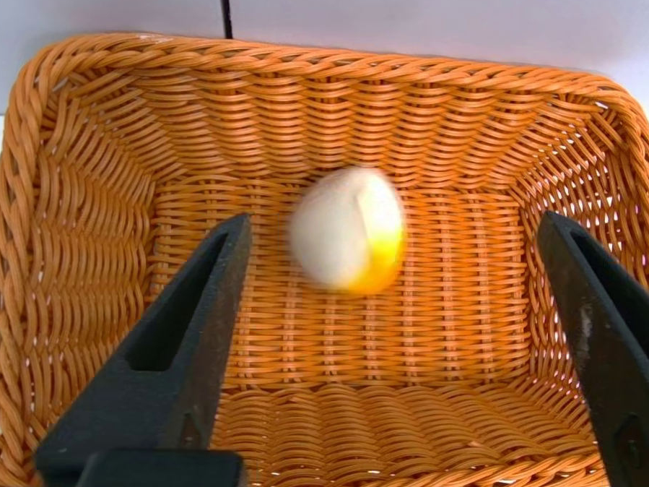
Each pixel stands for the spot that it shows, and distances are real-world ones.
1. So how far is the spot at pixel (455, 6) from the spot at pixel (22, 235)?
The segment joining the spot at pixel (455, 6) and the spot at pixel (22, 235) has a length of 19.5 cm.
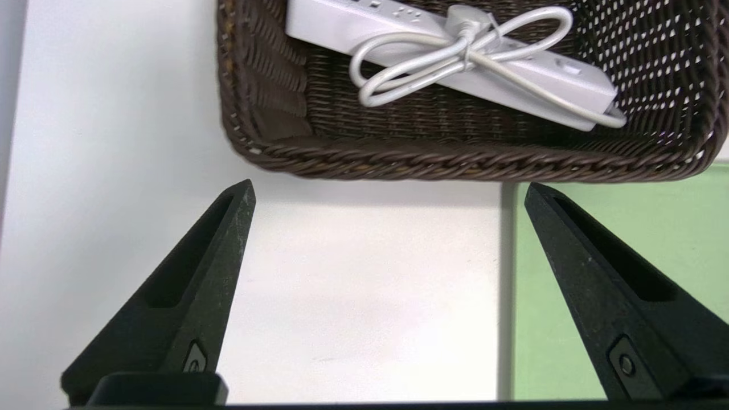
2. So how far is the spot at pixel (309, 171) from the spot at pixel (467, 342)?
The segment joining the spot at pixel (309, 171) and the spot at pixel (467, 342) has a length of 19.6 cm.
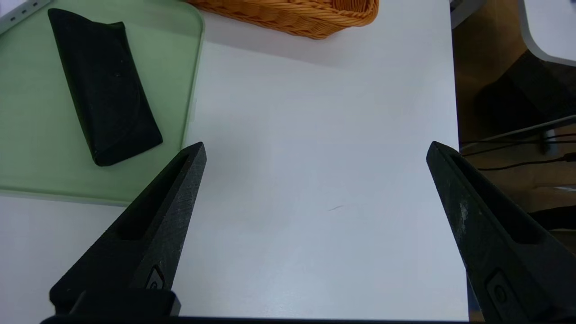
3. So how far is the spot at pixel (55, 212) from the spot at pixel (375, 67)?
The segment joining the spot at pixel (55, 212) and the spot at pixel (375, 67) has a length of 45.6 cm.
